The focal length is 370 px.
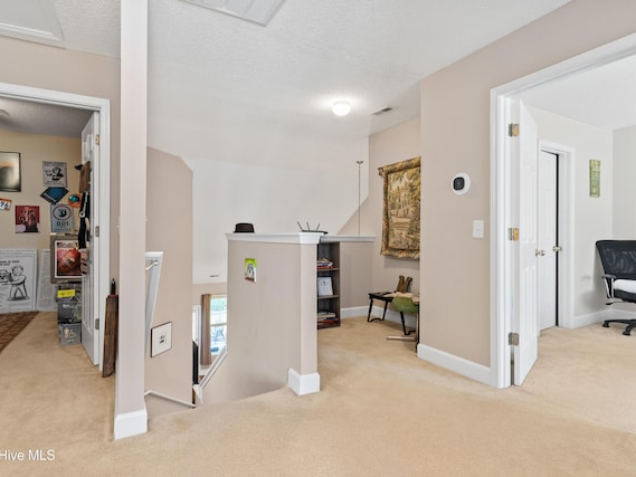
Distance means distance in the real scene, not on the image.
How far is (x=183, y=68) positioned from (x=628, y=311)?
18.0 feet

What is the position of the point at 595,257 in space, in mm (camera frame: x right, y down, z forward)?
(3344, 230, 4580)

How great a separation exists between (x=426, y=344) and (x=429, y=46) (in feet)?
7.38

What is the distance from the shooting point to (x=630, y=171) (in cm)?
456

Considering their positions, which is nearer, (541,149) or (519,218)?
(519,218)

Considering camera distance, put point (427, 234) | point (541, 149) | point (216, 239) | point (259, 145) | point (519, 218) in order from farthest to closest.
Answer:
point (216, 239), point (259, 145), point (541, 149), point (427, 234), point (519, 218)

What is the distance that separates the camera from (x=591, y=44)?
6.70 ft

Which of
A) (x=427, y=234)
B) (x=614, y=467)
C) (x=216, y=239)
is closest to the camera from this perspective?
(x=614, y=467)

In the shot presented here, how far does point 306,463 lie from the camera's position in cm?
166

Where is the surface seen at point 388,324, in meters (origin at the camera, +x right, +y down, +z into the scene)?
(0.82, 1.00, 4.36)

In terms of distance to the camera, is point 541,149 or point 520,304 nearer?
point 520,304

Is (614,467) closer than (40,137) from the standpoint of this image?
Yes

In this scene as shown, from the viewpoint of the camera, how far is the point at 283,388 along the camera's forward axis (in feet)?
8.57

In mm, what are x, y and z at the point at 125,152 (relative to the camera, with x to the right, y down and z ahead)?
(-947, -423, 1819)

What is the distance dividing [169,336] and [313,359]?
192cm

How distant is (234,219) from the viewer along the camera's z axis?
605 centimetres

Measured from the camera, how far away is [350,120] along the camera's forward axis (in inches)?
164

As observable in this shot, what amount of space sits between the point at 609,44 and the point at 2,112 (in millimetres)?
5046

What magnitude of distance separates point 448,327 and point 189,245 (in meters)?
2.72

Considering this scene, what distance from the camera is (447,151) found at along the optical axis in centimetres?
290

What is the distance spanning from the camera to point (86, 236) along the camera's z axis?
10.5 ft

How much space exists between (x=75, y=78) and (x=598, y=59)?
10.8 ft

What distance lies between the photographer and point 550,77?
2.23 m
